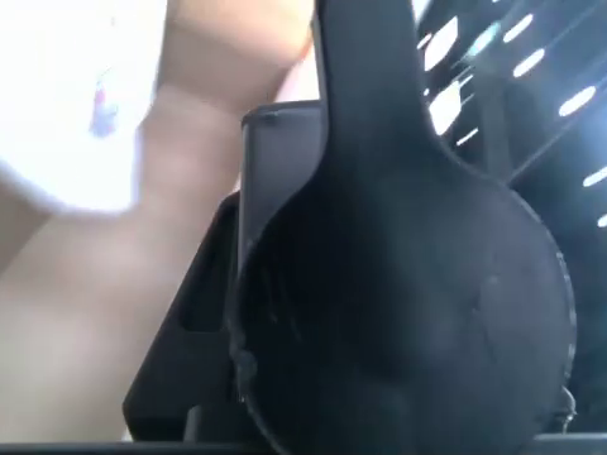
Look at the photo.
The point at column 27, row 86: more than 90 centimetres from the lens or not?
=> no
Depth of the point at column 294, row 75 from the viewer?
=> approximately 74.0 centimetres
What's the depth to the point at column 12, row 86?
=> approximately 33.4 centimetres
Find out if the point at column 288, row 76 is farther than 40 centimetres from the camera
=> yes
From the camera's point of view, is the point at column 43, row 58 or the point at column 141, row 331 farther away?
=> the point at column 141, row 331
If I'm looking through this camera, how far away is the point at column 33, row 106?
=> approximately 36.8 centimetres
How distant is the point at column 12, row 86 from the point at column 27, row 86?
=> approximately 1.6 centimetres
